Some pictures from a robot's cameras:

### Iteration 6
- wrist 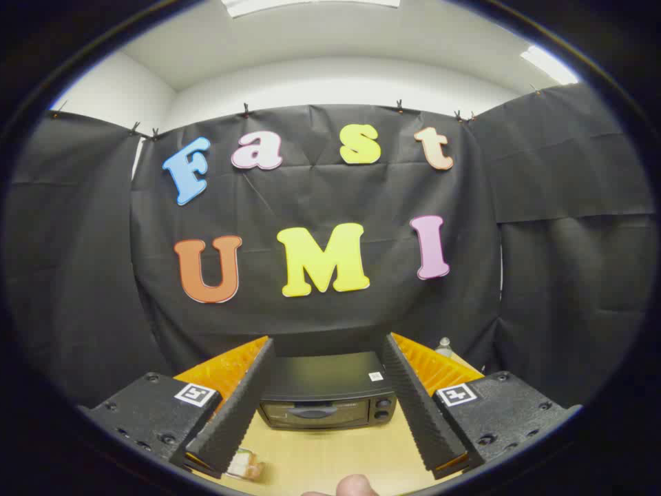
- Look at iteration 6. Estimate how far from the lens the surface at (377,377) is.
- 45.8 cm
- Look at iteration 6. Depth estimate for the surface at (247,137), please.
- 93.3 cm

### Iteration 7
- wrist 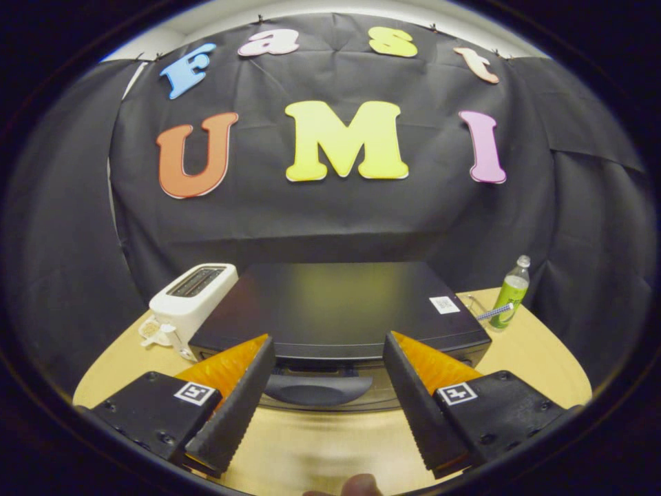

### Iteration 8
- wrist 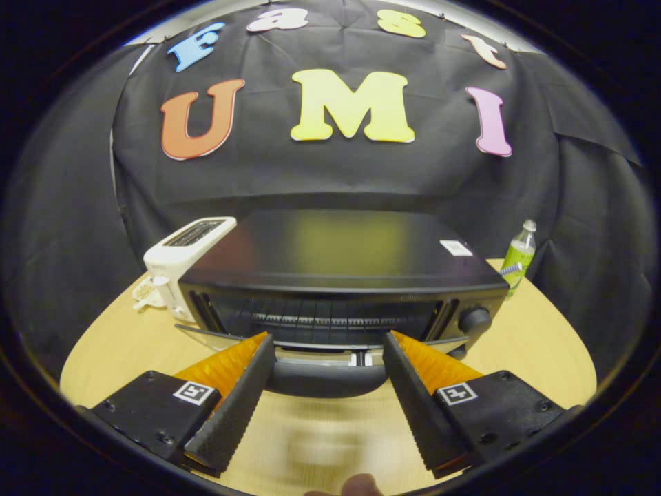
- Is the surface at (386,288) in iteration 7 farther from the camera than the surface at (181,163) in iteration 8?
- no
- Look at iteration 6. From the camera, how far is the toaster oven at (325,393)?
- 40.7 cm
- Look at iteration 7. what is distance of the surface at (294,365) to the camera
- 17.4 cm
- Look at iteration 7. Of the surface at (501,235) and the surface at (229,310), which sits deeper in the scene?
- the surface at (501,235)
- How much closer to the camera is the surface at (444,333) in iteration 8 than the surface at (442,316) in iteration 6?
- 70.9 cm
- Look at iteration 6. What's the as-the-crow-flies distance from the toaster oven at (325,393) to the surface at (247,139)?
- 117.7 cm
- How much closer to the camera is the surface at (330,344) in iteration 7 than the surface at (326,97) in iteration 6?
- 83.9 cm
